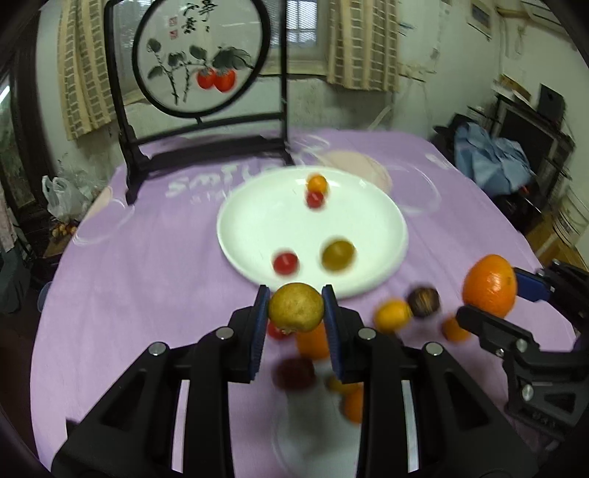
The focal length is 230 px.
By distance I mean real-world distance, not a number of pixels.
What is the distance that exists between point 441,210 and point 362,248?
196 millimetres

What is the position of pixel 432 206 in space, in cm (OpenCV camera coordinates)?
(25.3, -5.0, 35.9)

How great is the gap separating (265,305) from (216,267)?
0.189 metres

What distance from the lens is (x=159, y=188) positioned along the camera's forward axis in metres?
0.406

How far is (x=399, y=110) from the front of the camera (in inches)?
39.39

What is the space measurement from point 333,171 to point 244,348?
0.356 m

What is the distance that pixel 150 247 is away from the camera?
290mm

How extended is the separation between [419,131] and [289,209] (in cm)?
120.8

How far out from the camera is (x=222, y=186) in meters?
0.392

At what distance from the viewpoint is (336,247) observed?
0.250m

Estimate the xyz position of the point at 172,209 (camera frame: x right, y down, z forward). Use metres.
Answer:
(-0.209, -0.041, 0.349)

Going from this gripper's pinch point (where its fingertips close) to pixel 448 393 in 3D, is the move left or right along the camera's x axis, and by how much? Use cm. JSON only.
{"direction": "right", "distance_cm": 4.4}

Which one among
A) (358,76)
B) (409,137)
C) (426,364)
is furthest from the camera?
(358,76)

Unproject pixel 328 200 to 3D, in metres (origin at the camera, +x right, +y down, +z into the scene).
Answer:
(0.056, -0.054, 0.367)

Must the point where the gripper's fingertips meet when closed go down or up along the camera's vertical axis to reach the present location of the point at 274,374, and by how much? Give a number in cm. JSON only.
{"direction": "down", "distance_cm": 8.5}

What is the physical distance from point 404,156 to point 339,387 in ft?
1.643

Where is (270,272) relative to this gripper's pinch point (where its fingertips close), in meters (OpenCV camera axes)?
(-0.028, 0.012, 0.135)

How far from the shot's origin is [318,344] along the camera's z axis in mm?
180

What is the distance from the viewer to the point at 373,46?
2.108ft

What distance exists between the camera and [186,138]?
21.46 inches

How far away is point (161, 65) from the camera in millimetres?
289

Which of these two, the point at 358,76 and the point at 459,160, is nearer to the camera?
the point at 358,76

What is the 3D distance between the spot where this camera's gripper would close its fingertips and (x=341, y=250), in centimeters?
13.0

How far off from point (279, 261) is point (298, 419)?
0.167 meters

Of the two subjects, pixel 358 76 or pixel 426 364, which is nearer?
pixel 426 364

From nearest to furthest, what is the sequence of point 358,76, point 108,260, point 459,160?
point 108,260
point 358,76
point 459,160

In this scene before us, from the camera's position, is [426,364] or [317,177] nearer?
[426,364]
